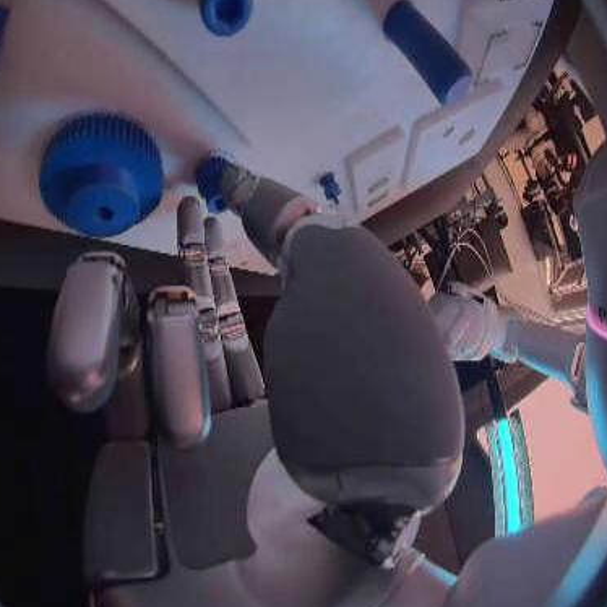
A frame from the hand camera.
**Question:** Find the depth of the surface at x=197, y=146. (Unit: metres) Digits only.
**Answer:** 0.093

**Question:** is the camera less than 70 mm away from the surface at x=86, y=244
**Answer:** no

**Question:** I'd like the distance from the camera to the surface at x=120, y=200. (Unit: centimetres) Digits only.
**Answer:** 6.8

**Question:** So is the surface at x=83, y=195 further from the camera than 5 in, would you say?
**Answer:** no

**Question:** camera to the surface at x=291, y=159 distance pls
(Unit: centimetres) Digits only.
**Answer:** 13.8

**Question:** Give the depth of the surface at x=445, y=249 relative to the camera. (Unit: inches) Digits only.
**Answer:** 29.4

